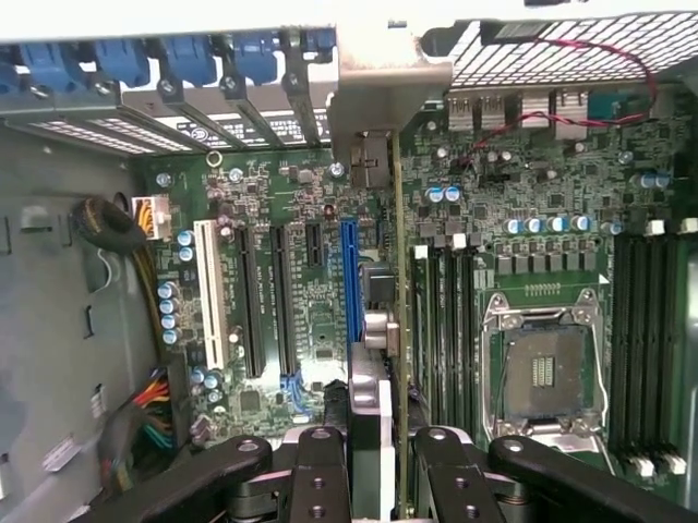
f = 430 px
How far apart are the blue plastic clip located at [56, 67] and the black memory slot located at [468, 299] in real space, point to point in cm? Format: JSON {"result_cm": 21.9}
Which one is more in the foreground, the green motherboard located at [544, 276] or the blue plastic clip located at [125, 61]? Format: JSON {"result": "blue plastic clip"}
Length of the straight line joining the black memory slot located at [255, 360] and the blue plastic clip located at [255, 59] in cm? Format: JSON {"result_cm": 17.8}
